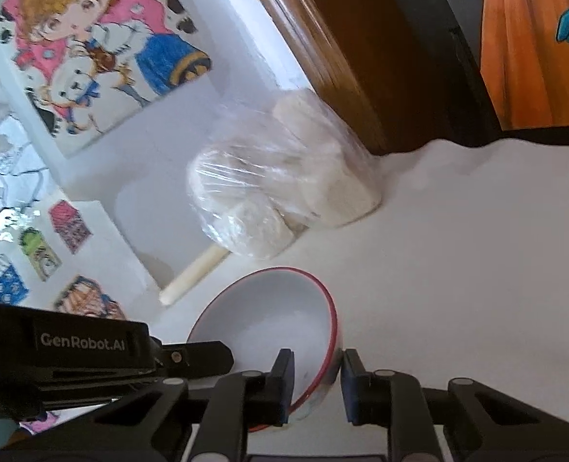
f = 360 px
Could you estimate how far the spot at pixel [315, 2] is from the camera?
about 439 millimetres
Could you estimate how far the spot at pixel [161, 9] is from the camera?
about 453 millimetres
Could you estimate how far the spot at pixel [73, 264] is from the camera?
about 398 millimetres
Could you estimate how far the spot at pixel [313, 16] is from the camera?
about 447 millimetres
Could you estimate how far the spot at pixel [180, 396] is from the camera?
about 79 millimetres
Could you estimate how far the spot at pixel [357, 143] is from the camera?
about 398 millimetres
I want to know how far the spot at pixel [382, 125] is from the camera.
about 511 millimetres
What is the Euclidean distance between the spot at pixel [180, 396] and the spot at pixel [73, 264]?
about 400 millimetres
